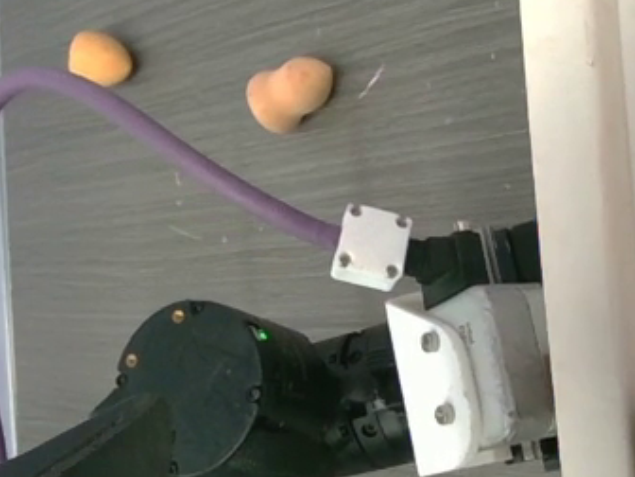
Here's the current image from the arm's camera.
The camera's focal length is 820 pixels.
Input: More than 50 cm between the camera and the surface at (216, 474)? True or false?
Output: False.
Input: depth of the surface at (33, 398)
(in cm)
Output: Around 75.4 cm.
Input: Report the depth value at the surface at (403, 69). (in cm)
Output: Around 47.9 cm.
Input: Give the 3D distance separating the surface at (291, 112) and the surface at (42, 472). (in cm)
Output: Around 41.5 cm.
